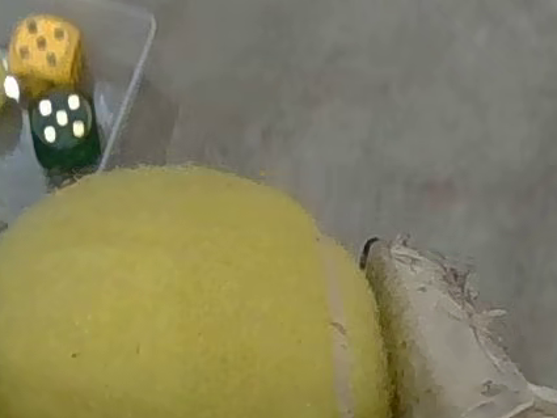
- Depth to the point at x=507, y=161, please.
- approximately 73 cm
- Looking at this photo, what's the depth of the point at x=362, y=138?
- approximately 72 cm
- Can you tell how far the point at x=471, y=216 is from the camera?
- approximately 71 cm
- Quick check: how far is the point at x=528, y=223 from the point at x=388, y=122?
- approximately 13 cm
